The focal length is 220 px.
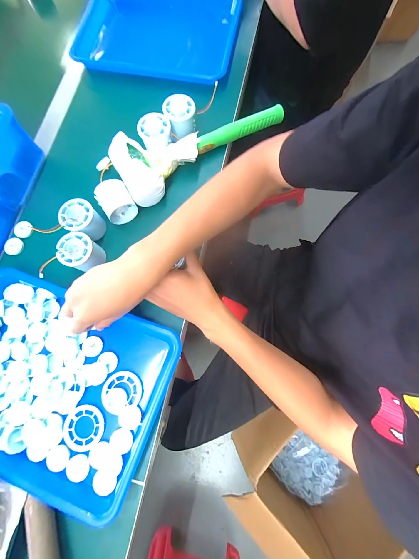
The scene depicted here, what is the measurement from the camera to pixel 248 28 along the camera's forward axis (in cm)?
50.1

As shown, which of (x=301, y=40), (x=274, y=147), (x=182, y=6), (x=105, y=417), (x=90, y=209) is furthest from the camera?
(x=182, y=6)

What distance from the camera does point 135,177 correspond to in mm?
368

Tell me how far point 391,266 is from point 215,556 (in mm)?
1219

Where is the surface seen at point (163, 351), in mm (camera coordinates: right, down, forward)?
(-73, 114, 345)

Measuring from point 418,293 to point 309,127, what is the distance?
0.670 ft

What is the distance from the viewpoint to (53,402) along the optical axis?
0.322 m

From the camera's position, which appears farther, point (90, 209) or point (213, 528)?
point (213, 528)

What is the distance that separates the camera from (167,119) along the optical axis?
14.99 inches

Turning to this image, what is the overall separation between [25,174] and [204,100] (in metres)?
0.422

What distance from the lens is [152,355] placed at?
1.130ft

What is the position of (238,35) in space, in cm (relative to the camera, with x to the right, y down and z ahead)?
(6.4, -54.4, 48.9)

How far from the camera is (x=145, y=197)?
0.382 meters

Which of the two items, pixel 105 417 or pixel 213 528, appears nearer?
pixel 105 417

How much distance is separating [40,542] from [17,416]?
152 mm

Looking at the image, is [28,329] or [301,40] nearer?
[28,329]

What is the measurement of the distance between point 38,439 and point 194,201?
39.7cm

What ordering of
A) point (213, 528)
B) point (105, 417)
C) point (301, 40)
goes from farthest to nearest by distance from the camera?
point (213, 528)
point (301, 40)
point (105, 417)

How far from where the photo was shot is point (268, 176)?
28.4 cm

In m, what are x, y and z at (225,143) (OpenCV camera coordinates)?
(0.031, -0.260, 0.420)

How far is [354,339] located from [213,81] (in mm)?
543

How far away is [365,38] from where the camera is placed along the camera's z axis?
0.500m

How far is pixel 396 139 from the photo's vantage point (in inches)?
7.27
